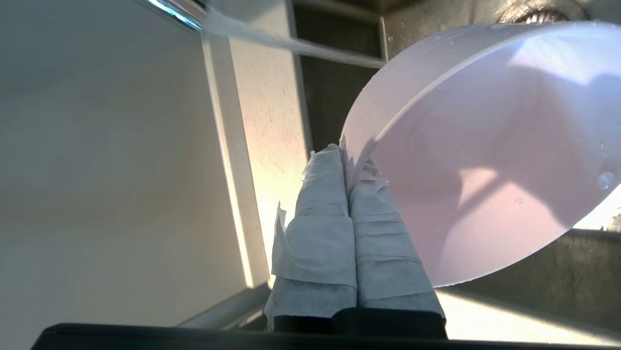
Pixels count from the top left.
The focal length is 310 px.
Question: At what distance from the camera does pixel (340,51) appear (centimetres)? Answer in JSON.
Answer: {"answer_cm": 52.3}

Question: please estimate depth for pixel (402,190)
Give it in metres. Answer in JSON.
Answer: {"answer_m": 0.187}

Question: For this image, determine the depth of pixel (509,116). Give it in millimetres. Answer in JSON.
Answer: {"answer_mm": 166}

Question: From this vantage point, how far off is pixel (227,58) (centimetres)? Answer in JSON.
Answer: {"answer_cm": 55.2}

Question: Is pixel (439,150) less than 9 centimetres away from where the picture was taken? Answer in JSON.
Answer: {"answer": false}

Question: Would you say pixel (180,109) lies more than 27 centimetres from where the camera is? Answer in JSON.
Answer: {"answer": true}

